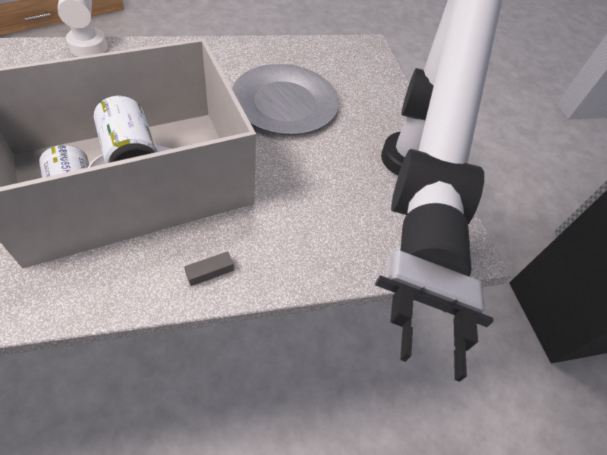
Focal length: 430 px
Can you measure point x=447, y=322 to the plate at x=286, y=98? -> 93.1 centimeters
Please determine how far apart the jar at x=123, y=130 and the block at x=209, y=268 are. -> 24.9 centimeters
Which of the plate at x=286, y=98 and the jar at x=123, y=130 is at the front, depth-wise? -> the jar
